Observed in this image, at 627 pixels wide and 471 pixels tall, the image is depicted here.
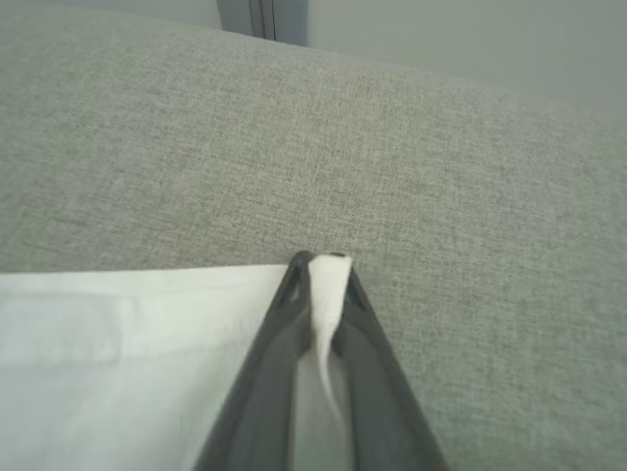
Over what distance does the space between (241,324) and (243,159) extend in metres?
0.054

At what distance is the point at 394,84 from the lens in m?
0.135

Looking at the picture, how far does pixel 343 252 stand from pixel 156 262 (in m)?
0.054

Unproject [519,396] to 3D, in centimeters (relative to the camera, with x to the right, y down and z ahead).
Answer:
(5.6, 4.3, 8.6)

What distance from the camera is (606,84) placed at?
0.362 metres

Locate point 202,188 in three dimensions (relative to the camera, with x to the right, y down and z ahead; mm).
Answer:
(-35, -15, 102)

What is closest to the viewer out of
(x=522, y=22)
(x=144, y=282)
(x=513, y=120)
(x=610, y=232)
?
(x=144, y=282)

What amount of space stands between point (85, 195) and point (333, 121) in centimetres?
8.7

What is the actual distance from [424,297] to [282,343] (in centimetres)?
4.6

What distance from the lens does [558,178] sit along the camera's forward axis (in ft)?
0.390

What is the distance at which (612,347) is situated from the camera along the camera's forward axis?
0.309ft

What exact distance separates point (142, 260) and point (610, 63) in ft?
1.649

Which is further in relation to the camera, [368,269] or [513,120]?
[513,120]

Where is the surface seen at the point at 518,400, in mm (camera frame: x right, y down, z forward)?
(55, 44, 86)

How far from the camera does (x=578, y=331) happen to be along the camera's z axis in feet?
0.311

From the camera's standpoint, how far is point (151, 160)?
0.104 m

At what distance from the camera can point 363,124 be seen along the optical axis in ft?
0.397

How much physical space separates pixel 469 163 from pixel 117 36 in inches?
6.04

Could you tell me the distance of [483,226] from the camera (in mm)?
106

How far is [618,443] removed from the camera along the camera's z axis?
8.4cm

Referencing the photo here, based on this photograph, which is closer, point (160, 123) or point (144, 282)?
point (144, 282)

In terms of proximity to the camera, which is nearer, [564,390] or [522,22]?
[564,390]

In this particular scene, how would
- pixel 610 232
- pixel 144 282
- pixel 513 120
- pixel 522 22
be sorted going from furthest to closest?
pixel 522 22 > pixel 513 120 > pixel 610 232 > pixel 144 282
